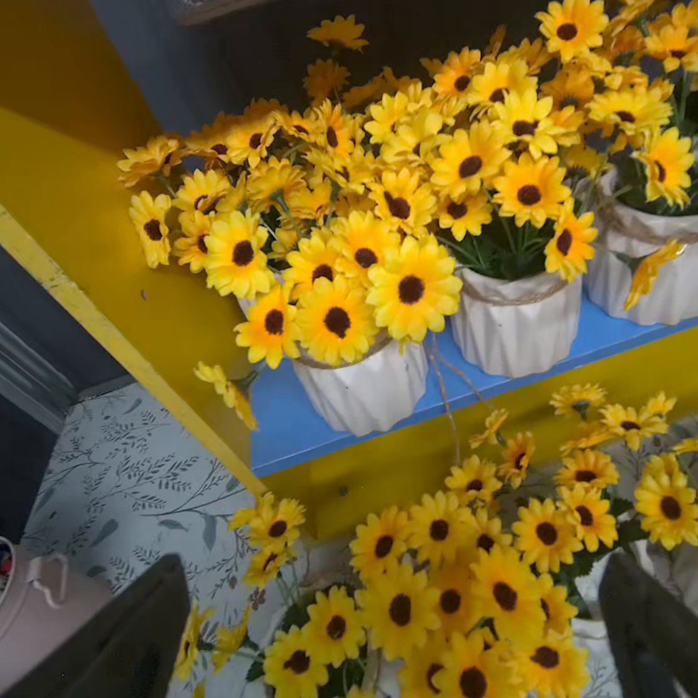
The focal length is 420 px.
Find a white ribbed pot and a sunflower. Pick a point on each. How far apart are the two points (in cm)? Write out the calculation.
White ribbed pot: pixel (636, 231), depth ≈ 25.7 cm
Sunflower: pixel (398, 600), depth ≈ 19.6 cm
Difference across the image ≈ 22.8 cm
Depth difference = 25.7 - 19.6 = 6.1 cm
Straight-line distance = √(difference across the image² + depth difference²) = √(22.8² + 6.1²) = 23.6 cm
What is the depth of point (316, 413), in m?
0.312
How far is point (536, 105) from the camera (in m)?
0.204
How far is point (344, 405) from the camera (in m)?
0.265
